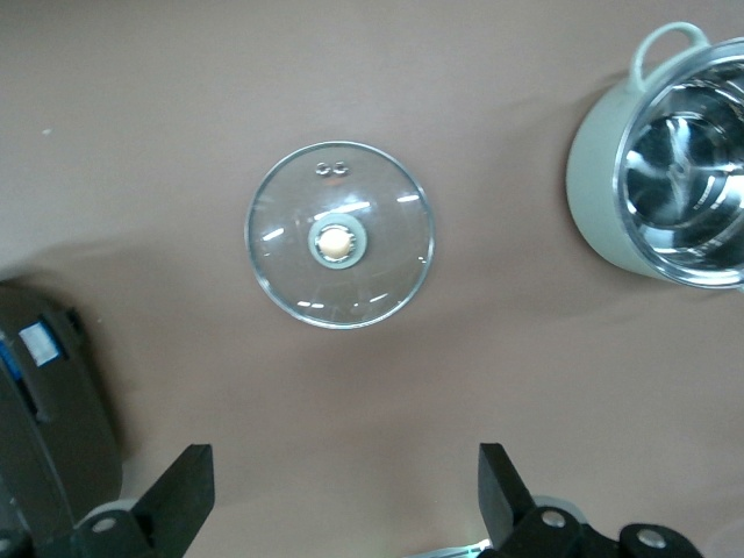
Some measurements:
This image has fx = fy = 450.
### Is the gripper more to the left than the lid @ (340, 223) is?
[1] No
[2] Yes
1

### in gripper-cam coordinates, is the lid @ (340, 223) an up move or a down move?
[1] up
[2] down
1

### Measured only along the gripper's pointing direction, how far away from the fingertips is the lid @ (340, 223)?
[1] 25.2 in
[2] 15.4 in
2

